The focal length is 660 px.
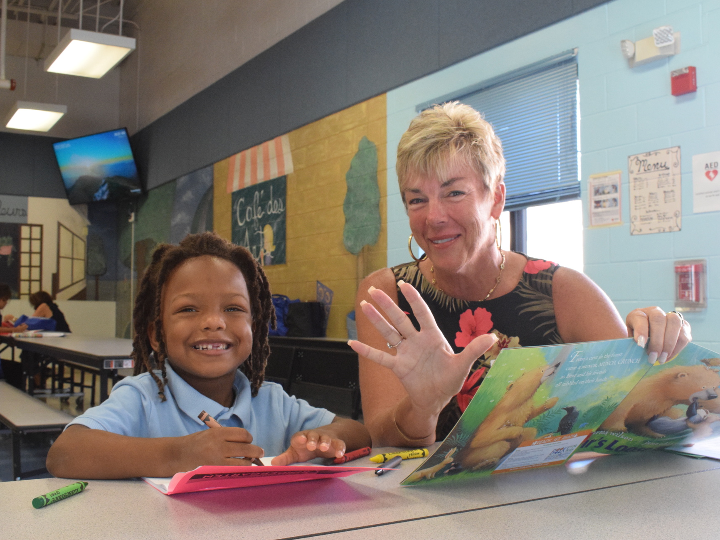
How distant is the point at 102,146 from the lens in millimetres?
8694

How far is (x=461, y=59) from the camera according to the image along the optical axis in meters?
3.99

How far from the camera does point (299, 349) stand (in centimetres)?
483

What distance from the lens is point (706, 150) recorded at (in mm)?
2756

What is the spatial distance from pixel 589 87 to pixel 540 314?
7.03 feet

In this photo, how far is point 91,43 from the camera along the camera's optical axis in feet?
18.2

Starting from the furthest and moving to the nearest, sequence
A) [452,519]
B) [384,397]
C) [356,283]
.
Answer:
[356,283]
[384,397]
[452,519]

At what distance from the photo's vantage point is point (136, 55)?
9.24 m

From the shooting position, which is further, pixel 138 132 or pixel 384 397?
pixel 138 132

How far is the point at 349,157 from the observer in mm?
4970

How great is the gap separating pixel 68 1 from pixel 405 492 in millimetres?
8876

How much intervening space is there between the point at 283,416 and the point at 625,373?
0.68 m

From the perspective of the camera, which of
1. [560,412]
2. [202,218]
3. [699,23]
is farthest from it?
[202,218]

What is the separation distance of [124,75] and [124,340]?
17.7 ft

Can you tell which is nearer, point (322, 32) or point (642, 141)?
point (642, 141)

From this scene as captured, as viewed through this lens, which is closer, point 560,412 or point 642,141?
point 560,412

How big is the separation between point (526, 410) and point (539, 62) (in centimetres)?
304

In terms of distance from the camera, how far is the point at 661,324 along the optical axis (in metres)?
0.93

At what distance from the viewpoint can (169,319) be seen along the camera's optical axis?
50.1 inches

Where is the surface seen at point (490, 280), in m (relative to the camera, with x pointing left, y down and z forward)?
(-0.31, 0.02, 1.55)

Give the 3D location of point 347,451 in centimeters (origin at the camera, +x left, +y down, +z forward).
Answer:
(2, 31, 114)

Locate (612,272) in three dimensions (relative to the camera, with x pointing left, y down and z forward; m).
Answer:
(-1.18, 0.01, 3.09)

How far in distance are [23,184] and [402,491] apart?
9.70 m
